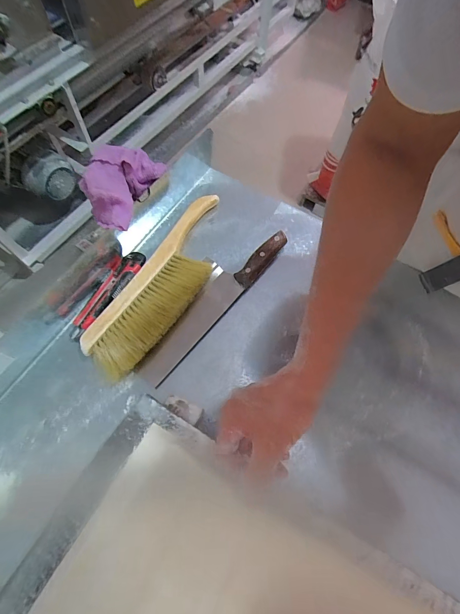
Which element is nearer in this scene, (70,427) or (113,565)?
(113,565)

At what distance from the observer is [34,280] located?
66.0 cm

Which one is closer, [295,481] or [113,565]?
[113,565]

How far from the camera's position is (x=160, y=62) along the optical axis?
1.78 meters

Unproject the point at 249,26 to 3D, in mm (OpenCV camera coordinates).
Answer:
(121, -1777, 2000)

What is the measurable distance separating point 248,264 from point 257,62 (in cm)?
247.3

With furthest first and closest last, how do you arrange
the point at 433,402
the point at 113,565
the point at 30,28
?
the point at 30,28, the point at 433,402, the point at 113,565

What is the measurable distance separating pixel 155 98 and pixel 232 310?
146.6 centimetres

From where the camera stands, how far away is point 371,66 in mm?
1025

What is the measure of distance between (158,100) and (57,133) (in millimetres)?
563

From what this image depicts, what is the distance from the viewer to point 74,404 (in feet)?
1.43

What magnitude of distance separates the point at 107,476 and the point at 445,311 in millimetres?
548

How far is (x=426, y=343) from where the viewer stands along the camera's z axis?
0.49m

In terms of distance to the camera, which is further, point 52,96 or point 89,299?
point 52,96

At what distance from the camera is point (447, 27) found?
0.616 feet

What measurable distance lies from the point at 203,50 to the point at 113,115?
0.74 meters

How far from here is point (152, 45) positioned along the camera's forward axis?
1548 millimetres

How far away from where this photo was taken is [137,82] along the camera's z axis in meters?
1.71

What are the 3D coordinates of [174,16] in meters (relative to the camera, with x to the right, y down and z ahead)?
(-0.249, -1.303, 1.416)

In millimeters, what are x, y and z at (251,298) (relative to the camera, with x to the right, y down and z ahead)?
(34, -14, 512)

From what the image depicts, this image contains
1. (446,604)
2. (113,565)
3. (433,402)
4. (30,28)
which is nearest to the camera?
(113,565)

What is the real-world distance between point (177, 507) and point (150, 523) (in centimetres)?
3.1

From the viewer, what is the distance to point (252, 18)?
197.4cm
